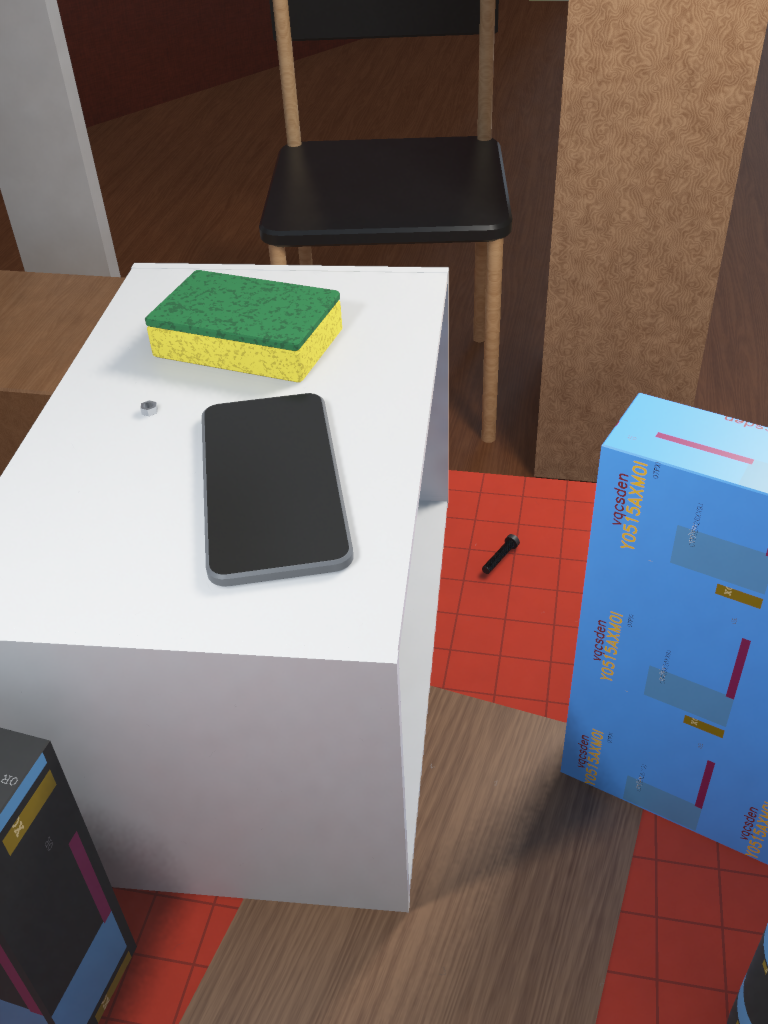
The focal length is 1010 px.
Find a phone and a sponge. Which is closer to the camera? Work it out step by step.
Phone: pixel (272, 491), depth ≈ 55.8 cm
Sponge: pixel (245, 325), depth ≈ 65.3 cm
Depths: 55.8 < 65.3
Closer: phone
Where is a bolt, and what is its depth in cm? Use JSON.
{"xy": [501, 553], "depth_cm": 85.1}
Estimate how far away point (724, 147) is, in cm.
146.0
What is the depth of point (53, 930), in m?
0.513
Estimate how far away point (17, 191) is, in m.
2.019
